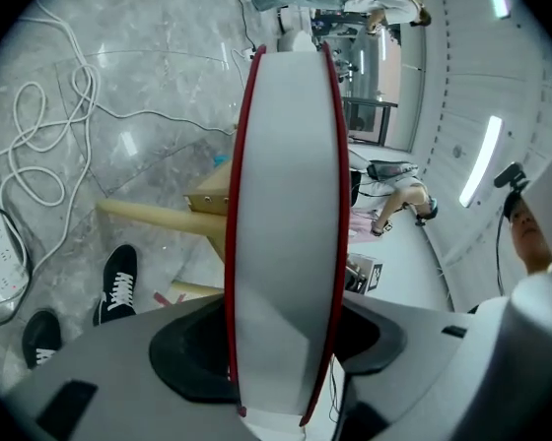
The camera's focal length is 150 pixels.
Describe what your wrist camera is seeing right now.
A white object with red edges, like a thick book, is held upright between your dark gripper fingers in a bright room with a grey tiled floor, white cables, a pair of black shoes and a few people around.
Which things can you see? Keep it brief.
Red-edged white object, gripper, white cables, black shoes, people, ceiling lights
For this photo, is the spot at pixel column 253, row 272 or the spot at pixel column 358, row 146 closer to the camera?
the spot at pixel column 253, row 272
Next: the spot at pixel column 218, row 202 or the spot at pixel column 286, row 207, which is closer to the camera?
the spot at pixel column 286, row 207
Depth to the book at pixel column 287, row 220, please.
0.069 meters
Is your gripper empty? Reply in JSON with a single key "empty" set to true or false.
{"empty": false}
